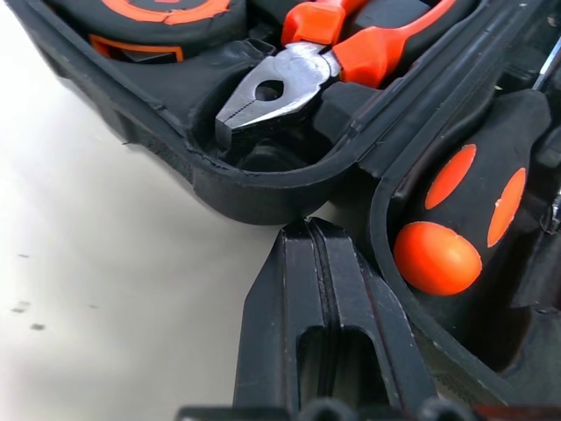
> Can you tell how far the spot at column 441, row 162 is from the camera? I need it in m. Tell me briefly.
In this image, the depth of the spot at column 441, row 162 is roughly 0.103m.
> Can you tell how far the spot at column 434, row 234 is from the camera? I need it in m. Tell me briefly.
In this image, the depth of the spot at column 434, row 234 is roughly 0.088m.
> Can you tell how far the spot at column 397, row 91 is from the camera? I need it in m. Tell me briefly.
In this image, the depth of the spot at column 397, row 91 is roughly 0.093m.
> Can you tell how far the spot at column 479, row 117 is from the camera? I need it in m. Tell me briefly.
In this image, the depth of the spot at column 479, row 117 is roughly 0.107m.
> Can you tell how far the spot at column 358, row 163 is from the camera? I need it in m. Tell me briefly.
In this image, the depth of the spot at column 358, row 163 is roughly 0.085m.
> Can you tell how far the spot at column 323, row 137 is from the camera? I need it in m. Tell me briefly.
In this image, the depth of the spot at column 323, row 137 is roughly 0.098m.
